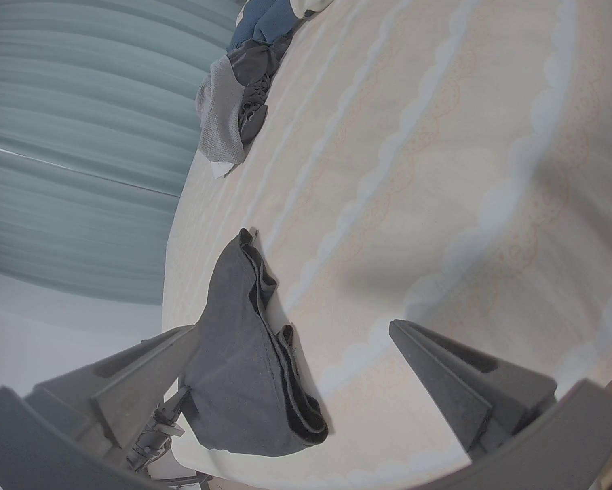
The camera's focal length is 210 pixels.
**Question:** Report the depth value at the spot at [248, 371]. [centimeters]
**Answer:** ~20.6 cm

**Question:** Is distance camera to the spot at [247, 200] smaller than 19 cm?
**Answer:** no

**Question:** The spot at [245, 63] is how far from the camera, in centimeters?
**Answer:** ~28.3 cm

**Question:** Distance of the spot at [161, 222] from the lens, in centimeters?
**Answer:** ~161.8 cm

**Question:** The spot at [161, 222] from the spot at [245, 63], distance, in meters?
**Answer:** ~1.797 m

